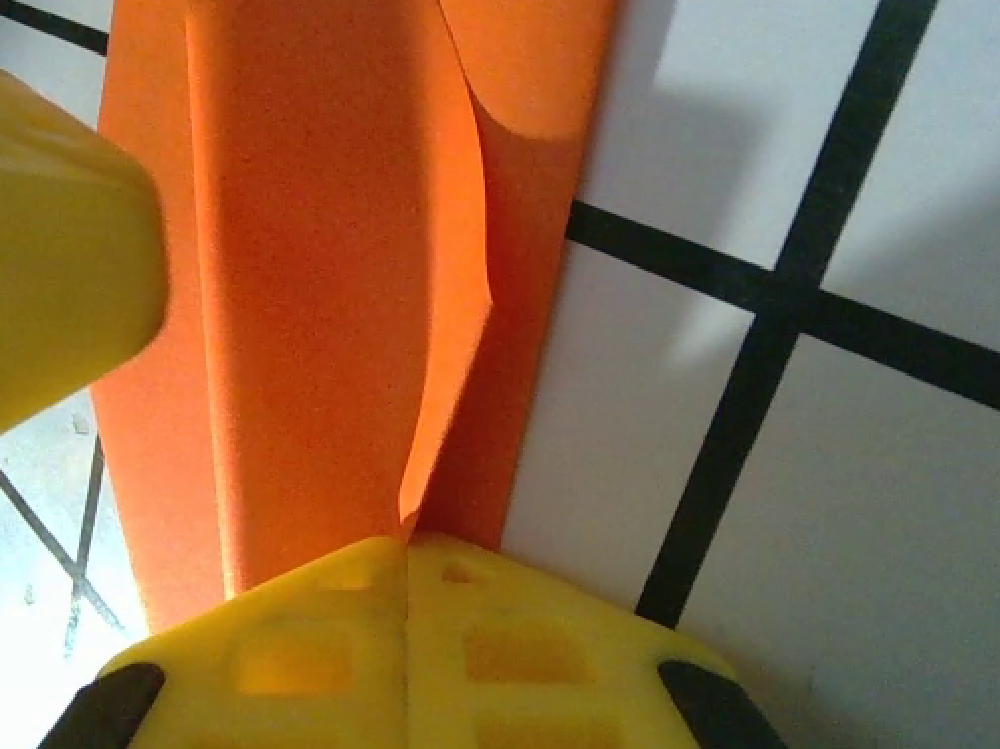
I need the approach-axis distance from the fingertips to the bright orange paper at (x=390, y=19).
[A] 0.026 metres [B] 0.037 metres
[A]

